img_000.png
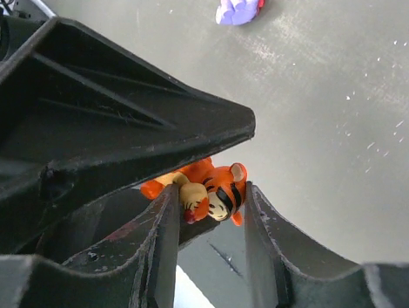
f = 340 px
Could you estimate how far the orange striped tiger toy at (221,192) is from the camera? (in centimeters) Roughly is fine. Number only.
13
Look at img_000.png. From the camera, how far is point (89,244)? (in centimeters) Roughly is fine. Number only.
15
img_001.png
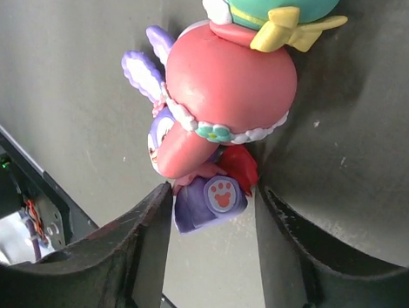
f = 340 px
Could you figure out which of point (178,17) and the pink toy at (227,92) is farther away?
point (178,17)
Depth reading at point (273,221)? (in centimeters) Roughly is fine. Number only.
10
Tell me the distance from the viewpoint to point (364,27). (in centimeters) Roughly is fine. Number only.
10
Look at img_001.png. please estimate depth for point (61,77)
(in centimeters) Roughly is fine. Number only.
25
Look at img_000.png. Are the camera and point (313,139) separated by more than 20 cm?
yes
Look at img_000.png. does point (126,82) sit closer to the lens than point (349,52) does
yes
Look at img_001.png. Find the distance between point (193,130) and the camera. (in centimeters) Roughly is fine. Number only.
10
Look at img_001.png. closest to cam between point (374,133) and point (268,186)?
point (374,133)
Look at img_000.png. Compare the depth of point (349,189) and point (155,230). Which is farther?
point (349,189)
